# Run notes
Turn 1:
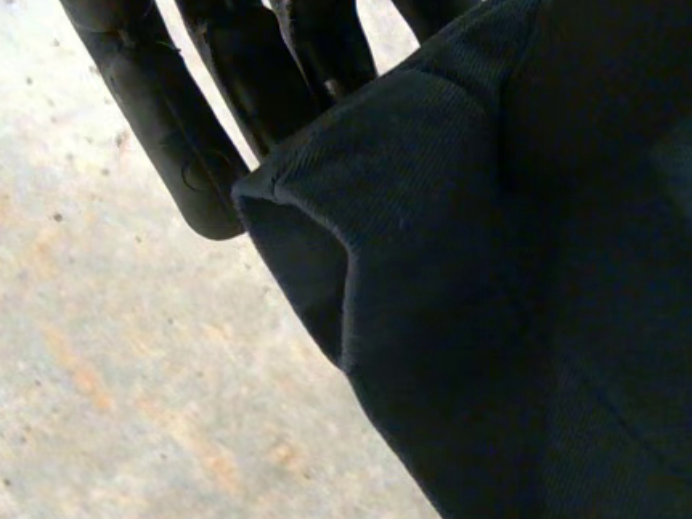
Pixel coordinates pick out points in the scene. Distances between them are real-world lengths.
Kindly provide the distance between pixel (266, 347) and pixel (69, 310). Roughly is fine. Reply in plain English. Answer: That's roughly 20 cm.
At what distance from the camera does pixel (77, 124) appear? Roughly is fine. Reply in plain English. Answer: Close to 69 cm.
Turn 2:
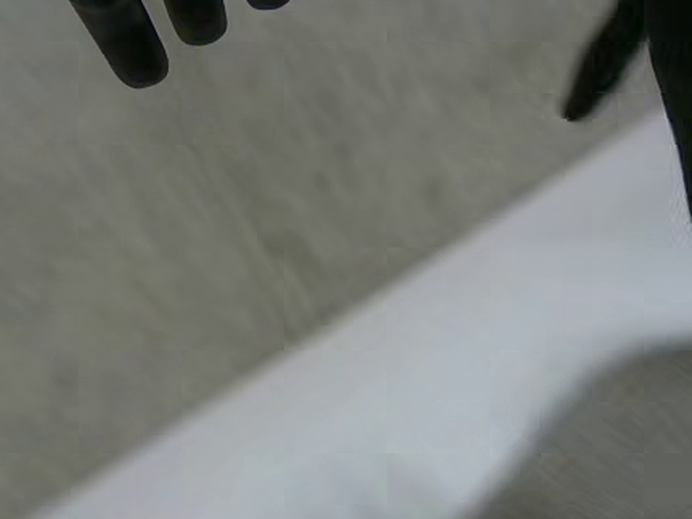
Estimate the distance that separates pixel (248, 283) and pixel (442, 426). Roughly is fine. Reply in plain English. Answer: The distance is about 31 cm.
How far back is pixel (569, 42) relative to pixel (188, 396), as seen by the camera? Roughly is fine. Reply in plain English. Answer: I'd say 14 cm.
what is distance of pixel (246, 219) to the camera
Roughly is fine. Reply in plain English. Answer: Roughly 65 cm.
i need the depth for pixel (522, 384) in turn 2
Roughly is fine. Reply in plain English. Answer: Approximately 39 cm.
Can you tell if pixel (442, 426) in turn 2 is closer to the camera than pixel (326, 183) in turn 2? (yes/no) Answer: yes
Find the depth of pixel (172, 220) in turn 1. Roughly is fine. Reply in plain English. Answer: Roughly 68 cm.
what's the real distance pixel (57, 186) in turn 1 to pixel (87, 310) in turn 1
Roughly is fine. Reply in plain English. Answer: About 14 cm.
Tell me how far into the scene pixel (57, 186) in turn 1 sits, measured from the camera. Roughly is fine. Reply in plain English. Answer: That's 68 cm.
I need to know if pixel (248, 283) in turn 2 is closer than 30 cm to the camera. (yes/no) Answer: no
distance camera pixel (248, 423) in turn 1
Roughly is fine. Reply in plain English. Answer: It's 64 cm away.
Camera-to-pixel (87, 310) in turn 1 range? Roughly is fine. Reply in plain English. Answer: Around 66 cm.
